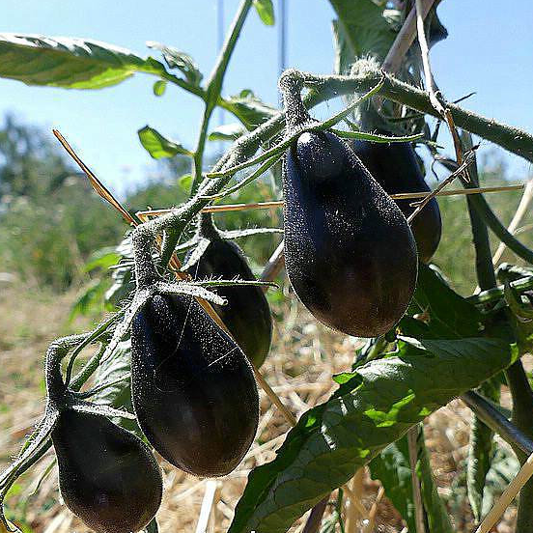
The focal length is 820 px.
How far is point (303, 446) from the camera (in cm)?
19.3
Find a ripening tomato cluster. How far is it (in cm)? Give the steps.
Pixel: (214, 364)
Opposite edges: (72, 509), (414, 155)
Apparent span = sqrt((414 - 72)^2 + (509 - 155)^2) = 492 px
Physical span ≈ 11.2 cm
Depth = focal length * physical span / apparent span = 820 * 11.2 / 492 = 18.7 cm
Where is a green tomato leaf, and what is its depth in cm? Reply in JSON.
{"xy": [353, 435], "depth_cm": 19.1}
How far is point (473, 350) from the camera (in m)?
0.205
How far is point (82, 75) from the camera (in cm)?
28.4
